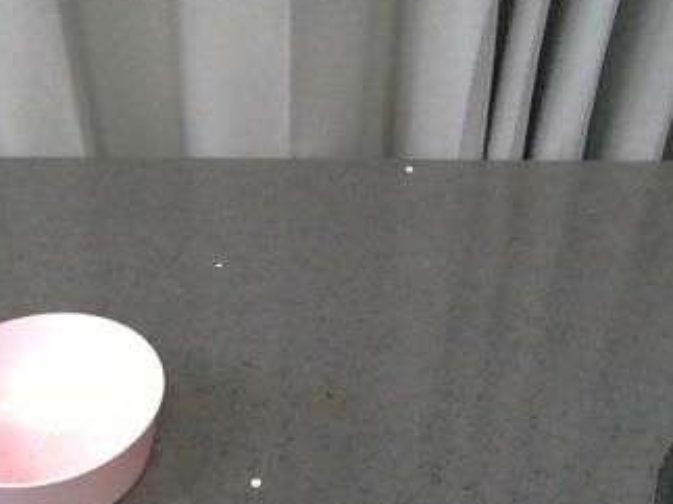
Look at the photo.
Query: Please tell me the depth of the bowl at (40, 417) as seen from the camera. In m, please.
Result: 0.425m
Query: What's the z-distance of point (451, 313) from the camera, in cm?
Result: 53.8cm
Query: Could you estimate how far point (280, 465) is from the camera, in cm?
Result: 41.5cm
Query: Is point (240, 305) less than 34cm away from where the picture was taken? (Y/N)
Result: N
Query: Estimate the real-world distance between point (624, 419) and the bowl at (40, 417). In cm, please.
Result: 31.3cm
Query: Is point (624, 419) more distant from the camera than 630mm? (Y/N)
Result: N
